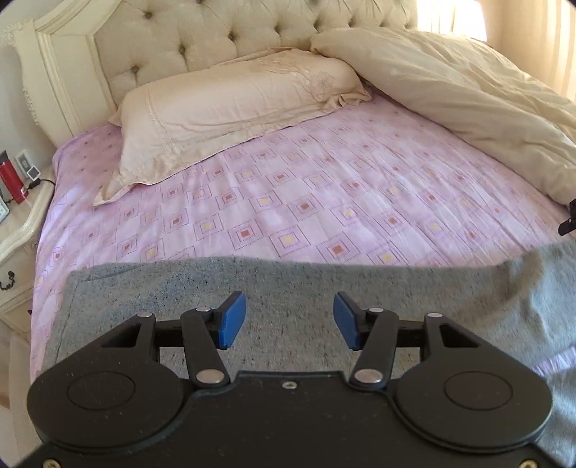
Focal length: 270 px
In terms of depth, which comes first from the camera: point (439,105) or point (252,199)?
Point (252,199).
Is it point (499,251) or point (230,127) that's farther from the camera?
Point (230,127).
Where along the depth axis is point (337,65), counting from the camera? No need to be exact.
Approx. 58 cm.
